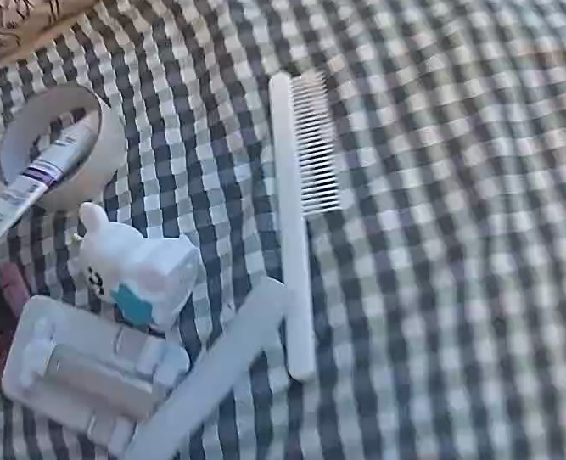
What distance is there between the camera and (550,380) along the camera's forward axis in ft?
0.74

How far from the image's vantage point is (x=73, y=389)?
0.26 m

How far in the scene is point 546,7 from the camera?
28.9cm

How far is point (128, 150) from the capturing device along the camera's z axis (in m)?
0.32

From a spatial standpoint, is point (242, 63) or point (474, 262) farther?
point (242, 63)

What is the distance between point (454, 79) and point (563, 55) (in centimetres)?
7.6

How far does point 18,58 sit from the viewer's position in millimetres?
365

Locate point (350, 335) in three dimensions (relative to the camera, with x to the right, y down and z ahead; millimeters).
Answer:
(34, 51, 253)

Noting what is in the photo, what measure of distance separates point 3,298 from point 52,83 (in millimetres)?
169

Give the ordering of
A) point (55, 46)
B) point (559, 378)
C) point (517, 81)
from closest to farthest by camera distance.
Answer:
point (559, 378) < point (517, 81) < point (55, 46)

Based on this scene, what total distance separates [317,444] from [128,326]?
0.396ft

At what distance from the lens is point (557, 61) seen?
0.28m

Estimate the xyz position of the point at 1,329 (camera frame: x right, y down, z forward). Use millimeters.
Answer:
(-163, 53, 270)

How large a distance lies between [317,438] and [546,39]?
26.9 cm

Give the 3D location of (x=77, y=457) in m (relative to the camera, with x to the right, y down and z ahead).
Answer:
(-0.114, 0.124, 0.256)

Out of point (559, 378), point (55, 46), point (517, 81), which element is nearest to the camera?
point (559, 378)

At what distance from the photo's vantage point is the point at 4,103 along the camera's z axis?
35.5 cm

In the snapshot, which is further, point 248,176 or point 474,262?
point 248,176

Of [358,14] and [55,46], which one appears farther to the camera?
[55,46]

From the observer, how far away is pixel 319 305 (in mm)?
261

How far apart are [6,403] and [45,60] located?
0.25 metres

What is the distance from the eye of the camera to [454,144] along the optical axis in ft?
0.90

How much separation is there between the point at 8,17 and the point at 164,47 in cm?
13.1
